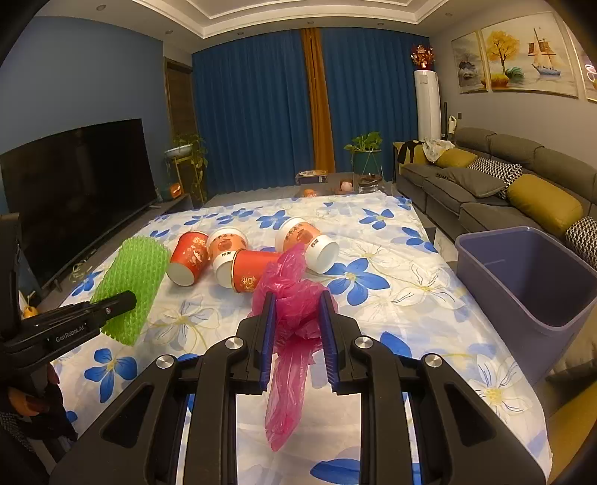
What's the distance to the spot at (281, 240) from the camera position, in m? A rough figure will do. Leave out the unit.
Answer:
0.35
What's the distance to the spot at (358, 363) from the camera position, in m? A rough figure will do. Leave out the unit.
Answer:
0.07
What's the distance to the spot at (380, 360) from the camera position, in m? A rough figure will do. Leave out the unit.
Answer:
0.07
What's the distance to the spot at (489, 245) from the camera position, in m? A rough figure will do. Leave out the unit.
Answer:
0.29
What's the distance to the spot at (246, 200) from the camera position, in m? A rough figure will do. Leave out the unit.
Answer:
2.93
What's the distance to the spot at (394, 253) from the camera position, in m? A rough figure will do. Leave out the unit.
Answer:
0.37
